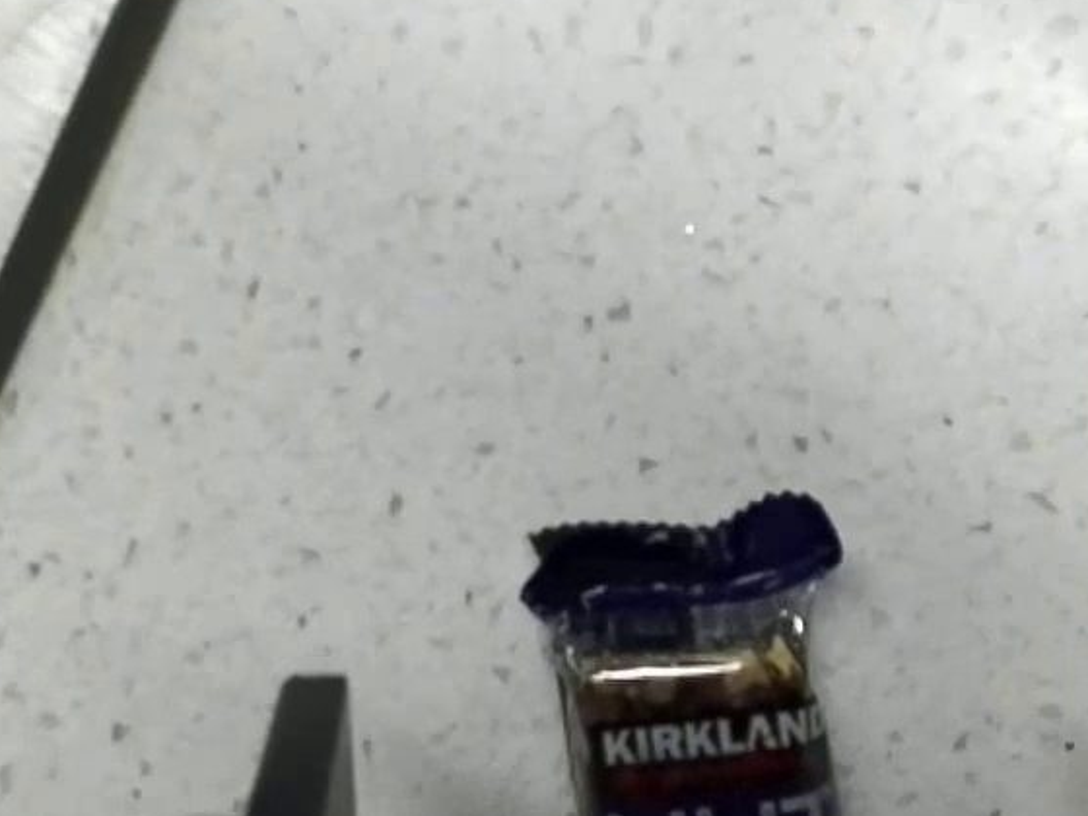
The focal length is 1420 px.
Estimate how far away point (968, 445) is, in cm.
19.6
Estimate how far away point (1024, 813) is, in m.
0.20
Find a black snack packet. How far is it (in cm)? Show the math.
Position in the image: (663, 601)
Opposite edges: (573, 775), (830, 754)
Apparent size = sqrt((830 - 573)**2 + (775 - 754)**2) = 258 px
Real size ~ 3.4 cm
Distance = focal length * real size / apparent size = 1420 * 3.4 / 258 = 18.7 cm
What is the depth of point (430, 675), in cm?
20.7
